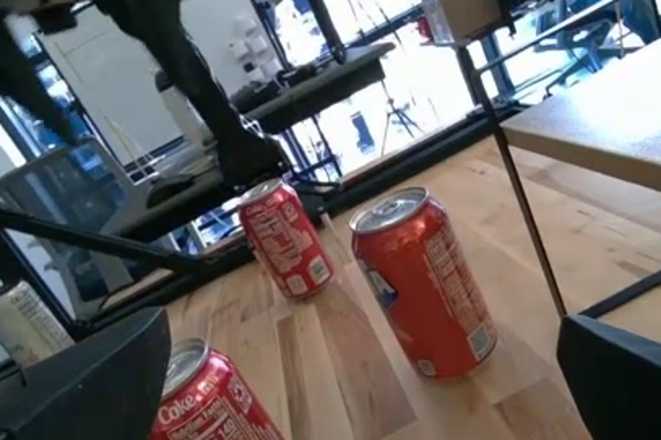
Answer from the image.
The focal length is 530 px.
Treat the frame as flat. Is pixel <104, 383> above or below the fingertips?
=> Below
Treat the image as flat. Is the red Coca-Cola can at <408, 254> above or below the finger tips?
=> Above
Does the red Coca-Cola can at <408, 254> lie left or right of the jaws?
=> Right
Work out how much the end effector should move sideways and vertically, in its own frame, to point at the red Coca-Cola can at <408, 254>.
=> 1.5 inches right / 2.4 inches down
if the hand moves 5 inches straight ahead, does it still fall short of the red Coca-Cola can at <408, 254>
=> Yes
